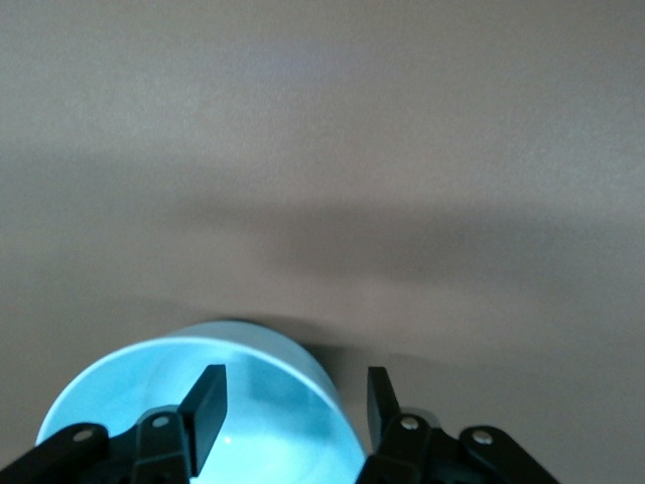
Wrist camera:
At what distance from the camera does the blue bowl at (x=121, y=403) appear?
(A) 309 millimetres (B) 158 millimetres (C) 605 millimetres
(B) 158 millimetres
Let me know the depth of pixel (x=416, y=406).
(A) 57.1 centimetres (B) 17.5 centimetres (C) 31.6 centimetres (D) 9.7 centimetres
(B) 17.5 centimetres
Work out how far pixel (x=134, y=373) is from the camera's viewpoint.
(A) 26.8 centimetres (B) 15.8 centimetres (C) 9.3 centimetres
(B) 15.8 centimetres
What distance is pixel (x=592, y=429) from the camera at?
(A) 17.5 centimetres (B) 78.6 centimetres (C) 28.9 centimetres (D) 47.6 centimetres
(A) 17.5 centimetres
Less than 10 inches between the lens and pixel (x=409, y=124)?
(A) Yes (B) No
(A) Yes
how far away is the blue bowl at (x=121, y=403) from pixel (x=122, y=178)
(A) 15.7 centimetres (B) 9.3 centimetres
(B) 9.3 centimetres
